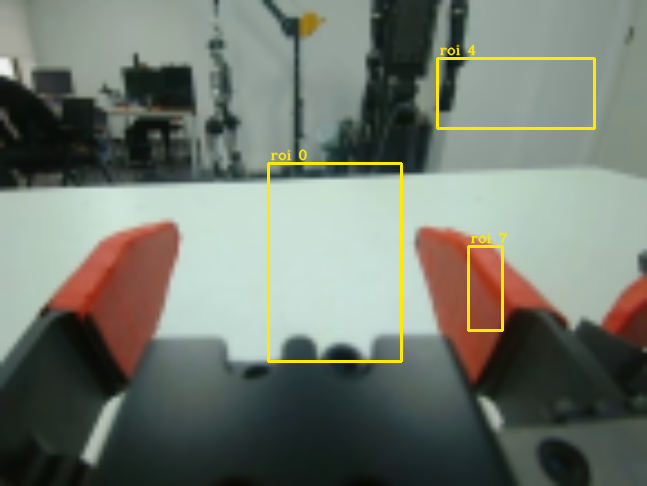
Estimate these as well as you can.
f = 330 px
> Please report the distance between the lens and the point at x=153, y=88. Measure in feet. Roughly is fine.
9ft
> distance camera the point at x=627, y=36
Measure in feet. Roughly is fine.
8ft
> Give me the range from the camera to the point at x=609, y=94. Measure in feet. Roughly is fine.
9ft
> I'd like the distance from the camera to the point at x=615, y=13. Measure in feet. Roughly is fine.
8ft
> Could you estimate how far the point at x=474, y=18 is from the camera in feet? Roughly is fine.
8ft
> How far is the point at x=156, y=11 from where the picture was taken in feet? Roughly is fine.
9ft
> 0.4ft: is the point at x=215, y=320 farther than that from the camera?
yes
